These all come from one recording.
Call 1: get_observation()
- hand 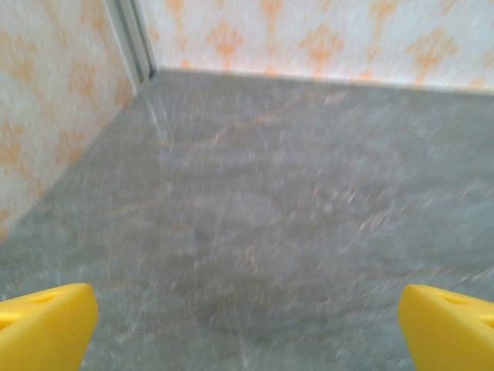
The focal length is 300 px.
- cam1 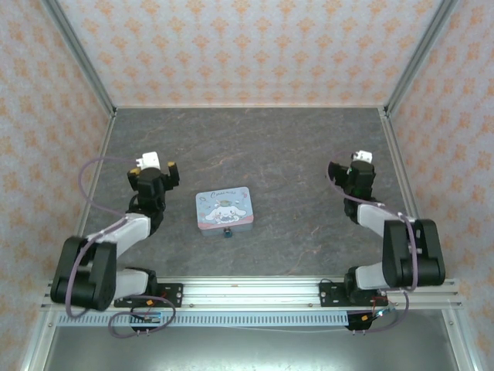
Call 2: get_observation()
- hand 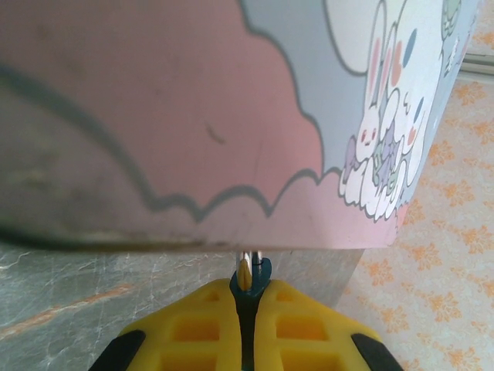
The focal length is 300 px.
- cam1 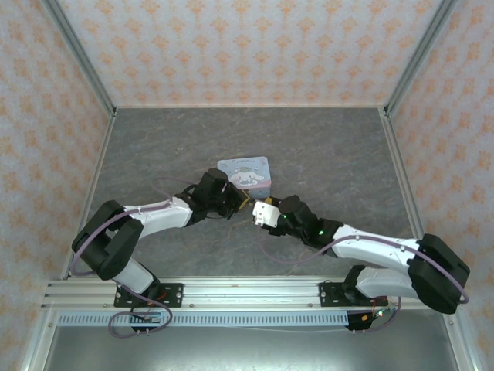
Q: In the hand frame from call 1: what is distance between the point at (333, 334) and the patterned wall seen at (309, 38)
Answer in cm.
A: 38.0 cm.
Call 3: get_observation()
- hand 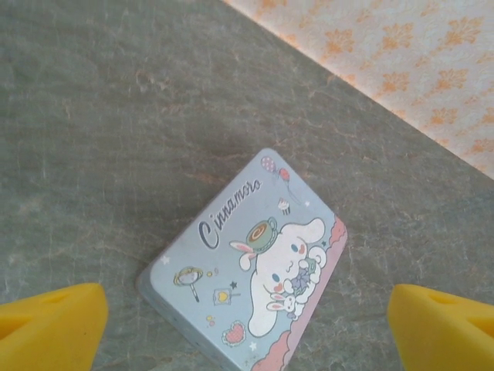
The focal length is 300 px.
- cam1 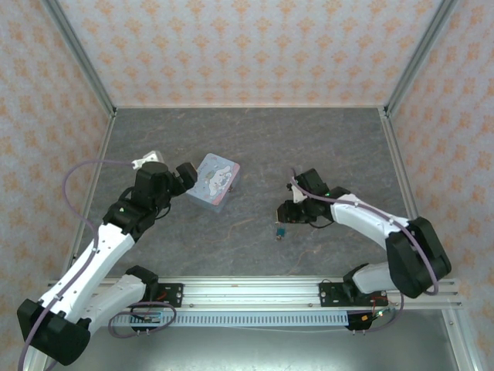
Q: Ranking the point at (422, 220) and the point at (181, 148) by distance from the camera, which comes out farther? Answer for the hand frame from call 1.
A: The point at (181, 148).
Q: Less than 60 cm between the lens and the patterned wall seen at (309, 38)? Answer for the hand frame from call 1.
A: Yes.
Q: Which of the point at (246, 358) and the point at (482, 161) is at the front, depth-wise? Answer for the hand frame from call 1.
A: The point at (246, 358).
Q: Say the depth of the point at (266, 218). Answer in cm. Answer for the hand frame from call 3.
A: 27.2 cm.
